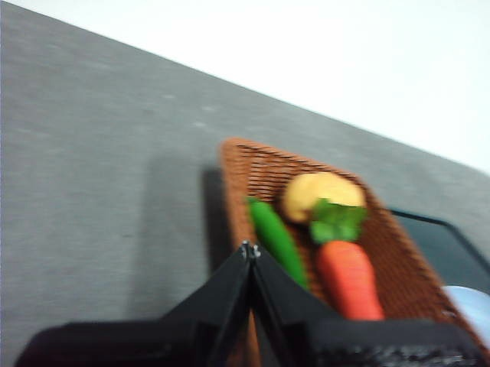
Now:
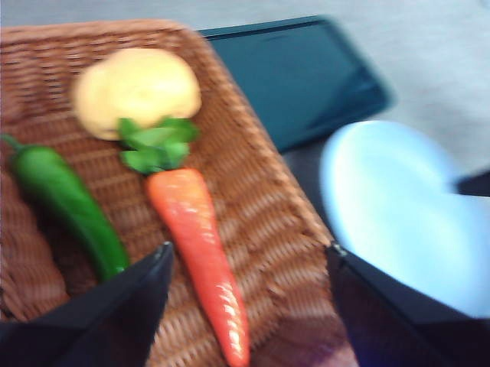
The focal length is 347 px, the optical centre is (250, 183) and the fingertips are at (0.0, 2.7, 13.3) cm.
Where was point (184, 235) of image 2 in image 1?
[347, 284]
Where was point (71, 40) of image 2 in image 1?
[292, 161]
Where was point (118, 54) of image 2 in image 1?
[321, 173]
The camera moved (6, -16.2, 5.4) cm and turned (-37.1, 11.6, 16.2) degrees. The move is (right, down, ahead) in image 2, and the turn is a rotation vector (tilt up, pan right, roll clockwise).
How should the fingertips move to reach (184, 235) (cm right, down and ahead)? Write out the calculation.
In image 1: (347, 284)
Lens distortion: small
Corrected for the turn = (347, 284) rotated by (37.1, -11.6, -16.2) degrees = (267, 31)
Disparity in y = 31 − 235 = -204 px
Pixels from centre = 31 − 183 = -152 px
Depth = (focal length × move down − pixels from centre × move ahead) / disparity = (347 × (-16.2) − (-152) × 5.4) / (-204) = (-5621.4 − (-820.8)) / (-204) = -4800.6 / (-204) = 23.5 cm
Right of the camera = (x − centre x) × depth / focal length = (184 − 250) × 23.5 / 347 = -4.5 cm
Down from the camera = (y − centre y) × depth / focal length = (235 − 183) × 23.5 / 347 = 3.5 cm
Offset = (right, down, depth) − fingertips = (-4.5, 3.5, 23.5) − (0.0, 2.7, 13.3) = (-4.5, 0.8, 10.2) cm
If I closed now, would that point be between the fingertips? no
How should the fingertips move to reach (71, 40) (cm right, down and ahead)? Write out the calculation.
In image 1: (292, 161)
Lens distortion: small
Corrected for the turn = (292, 161) rotated by (37.1, -11.6, -16.2) degrees = (171, -117)
Disparity in y = -117 − 40 = -157 px
Pixels from centre = -117 − 183 = -300 px
Depth = (focal length × move down − pixels from centre × move ahead) / disparity = (347 × (-16.2) − (-300) × 5.4) / (-157) = (-5621.4 − (-1620)) / (-157) = -4001.4 / (-157) = 25.5 cm
Right of the camera = (x − centre x) × depth / focal length = (71 − 250) × 25.5 / 347 = -13.2 cm
Down from the camera = (y − centre y) × depth / focal length = (40 − 183) × 25.5 / 347 = -10.5 cm
Offset = (right, down, depth) − fingertips = (-13.2, -10.5, 25.5) − (0.0, 2.7, 13.3) = (-13.2, -13.2, 12.2) cm
If I closed now, would that point be between the fingertips? no
